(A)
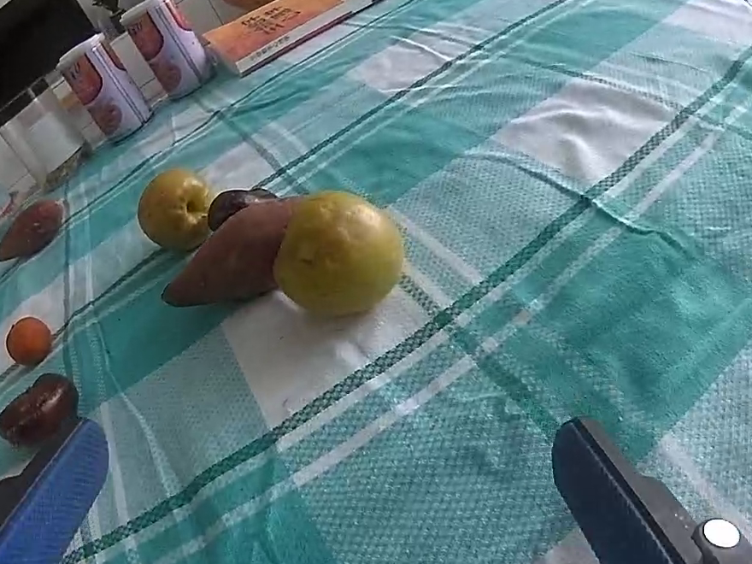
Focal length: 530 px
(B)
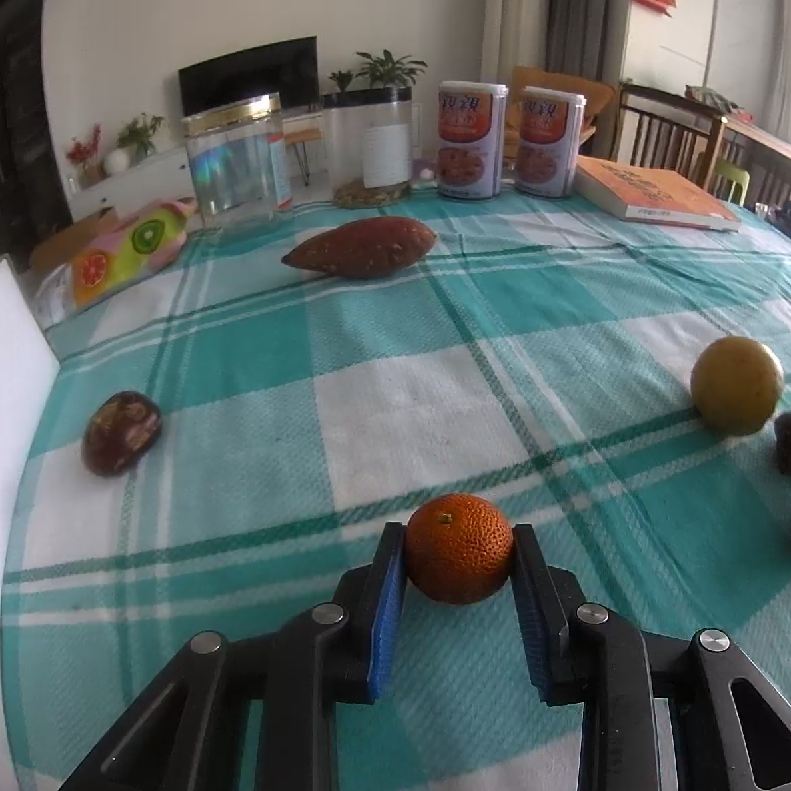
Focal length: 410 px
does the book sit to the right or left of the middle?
right
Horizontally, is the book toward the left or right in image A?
left
